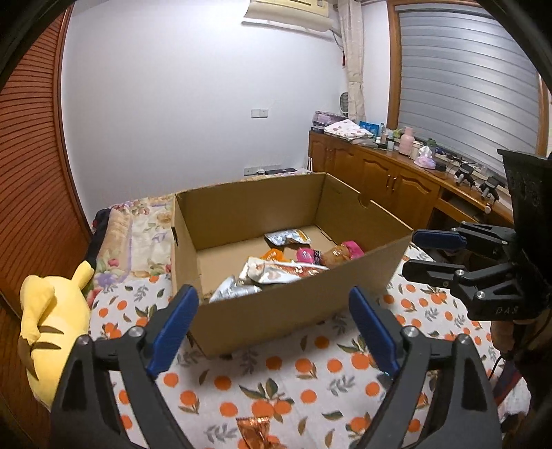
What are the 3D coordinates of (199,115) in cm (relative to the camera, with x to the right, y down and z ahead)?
(-67.5, -103.1, 163.5)

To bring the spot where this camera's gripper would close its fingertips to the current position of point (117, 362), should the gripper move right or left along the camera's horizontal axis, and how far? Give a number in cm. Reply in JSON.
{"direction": "left", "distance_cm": 6.0}

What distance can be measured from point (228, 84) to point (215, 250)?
1827 mm

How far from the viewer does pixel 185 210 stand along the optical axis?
34.7 cm

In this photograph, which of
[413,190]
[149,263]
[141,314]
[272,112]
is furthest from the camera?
[272,112]

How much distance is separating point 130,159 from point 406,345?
2.128 m

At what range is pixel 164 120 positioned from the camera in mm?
1515

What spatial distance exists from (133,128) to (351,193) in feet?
6.315

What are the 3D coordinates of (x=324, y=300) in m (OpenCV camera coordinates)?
(0.058, 0.083, 0.233)

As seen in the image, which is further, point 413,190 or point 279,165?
point 279,165

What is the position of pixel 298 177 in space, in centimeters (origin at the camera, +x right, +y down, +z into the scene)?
(4.7, -10.2, 40.6)

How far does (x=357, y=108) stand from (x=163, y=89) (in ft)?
6.010

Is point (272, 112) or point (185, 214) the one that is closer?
point (185, 214)

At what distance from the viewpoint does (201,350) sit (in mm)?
202

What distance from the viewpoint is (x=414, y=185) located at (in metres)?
1.194

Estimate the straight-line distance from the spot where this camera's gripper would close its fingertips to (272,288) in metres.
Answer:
0.048

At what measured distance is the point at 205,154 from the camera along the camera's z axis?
73.24 inches

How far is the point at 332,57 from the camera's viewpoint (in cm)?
174.3

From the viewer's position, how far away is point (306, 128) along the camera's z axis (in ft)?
7.009

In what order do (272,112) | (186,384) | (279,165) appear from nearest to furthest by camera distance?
(186,384)
(272,112)
(279,165)

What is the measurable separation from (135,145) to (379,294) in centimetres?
204.6

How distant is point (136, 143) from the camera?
1.497 m

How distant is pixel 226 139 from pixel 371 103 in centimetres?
149.4

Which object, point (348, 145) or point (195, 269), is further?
point (348, 145)

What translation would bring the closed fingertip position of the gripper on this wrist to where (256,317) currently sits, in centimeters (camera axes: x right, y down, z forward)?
(-1.8, 5.1, 6.5)

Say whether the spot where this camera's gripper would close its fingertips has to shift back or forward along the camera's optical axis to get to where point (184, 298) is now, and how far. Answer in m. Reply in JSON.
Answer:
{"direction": "back", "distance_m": 0.034}

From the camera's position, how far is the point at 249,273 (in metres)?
0.292
